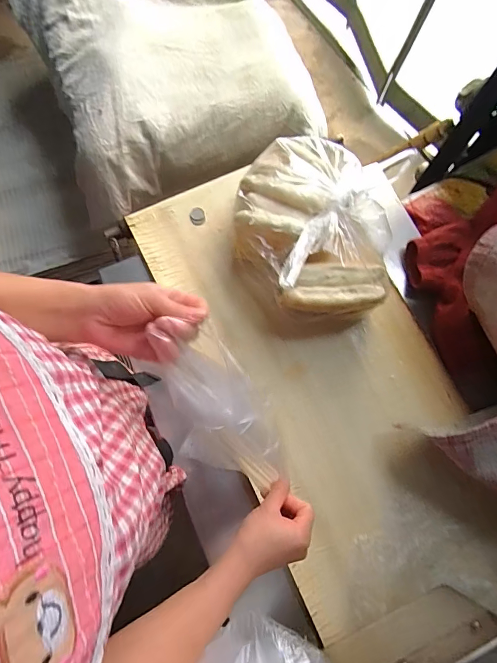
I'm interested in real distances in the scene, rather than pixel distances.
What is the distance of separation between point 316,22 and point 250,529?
2.434m

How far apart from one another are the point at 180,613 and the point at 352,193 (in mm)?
556

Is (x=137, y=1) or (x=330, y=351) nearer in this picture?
(x=330, y=351)

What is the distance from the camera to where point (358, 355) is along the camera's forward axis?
0.630m

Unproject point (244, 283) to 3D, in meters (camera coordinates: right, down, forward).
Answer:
(-0.008, -0.081, 0.643)

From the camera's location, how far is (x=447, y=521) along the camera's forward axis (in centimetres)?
58.8

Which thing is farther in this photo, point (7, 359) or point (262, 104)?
point (262, 104)

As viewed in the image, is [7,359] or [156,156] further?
[156,156]

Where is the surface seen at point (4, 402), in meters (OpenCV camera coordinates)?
(-0.125, 0.036, 0.193)

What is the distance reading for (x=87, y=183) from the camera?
76.2cm

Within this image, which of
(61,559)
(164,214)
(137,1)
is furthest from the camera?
(137,1)

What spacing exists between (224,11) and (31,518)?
1090 millimetres

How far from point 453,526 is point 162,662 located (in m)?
0.475

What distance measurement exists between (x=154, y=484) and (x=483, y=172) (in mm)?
910

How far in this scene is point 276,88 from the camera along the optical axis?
772 millimetres

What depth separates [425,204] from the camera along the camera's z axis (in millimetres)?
751

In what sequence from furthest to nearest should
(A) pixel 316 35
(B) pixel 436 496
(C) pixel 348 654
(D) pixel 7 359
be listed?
(A) pixel 316 35 > (B) pixel 436 496 > (C) pixel 348 654 > (D) pixel 7 359

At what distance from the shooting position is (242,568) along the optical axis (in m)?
0.392

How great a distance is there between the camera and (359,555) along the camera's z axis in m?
0.574

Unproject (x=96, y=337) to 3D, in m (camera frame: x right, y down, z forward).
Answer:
(-0.137, 0.005, 0.341)

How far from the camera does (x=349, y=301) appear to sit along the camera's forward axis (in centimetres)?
57.1

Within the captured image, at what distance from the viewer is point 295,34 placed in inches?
78.41

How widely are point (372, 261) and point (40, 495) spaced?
1.740ft
